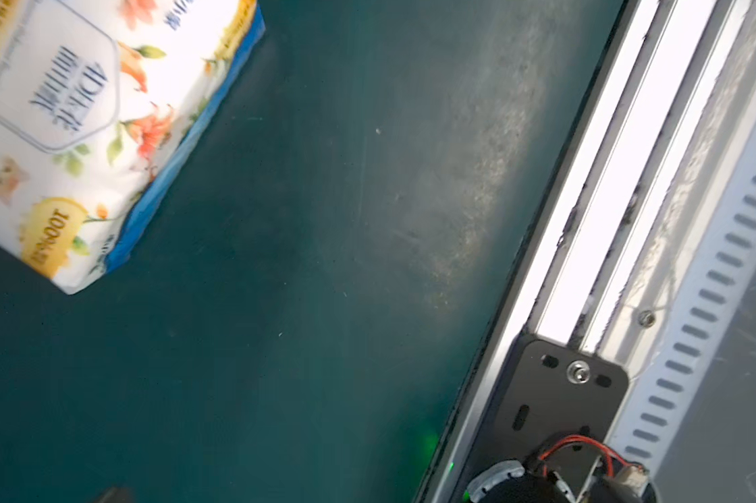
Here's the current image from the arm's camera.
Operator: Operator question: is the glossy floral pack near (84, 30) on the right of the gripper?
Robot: no
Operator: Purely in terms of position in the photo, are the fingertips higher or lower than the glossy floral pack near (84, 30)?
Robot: lower
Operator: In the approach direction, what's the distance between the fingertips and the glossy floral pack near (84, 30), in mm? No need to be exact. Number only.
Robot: 97
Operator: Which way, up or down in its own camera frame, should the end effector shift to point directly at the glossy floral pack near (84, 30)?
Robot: up
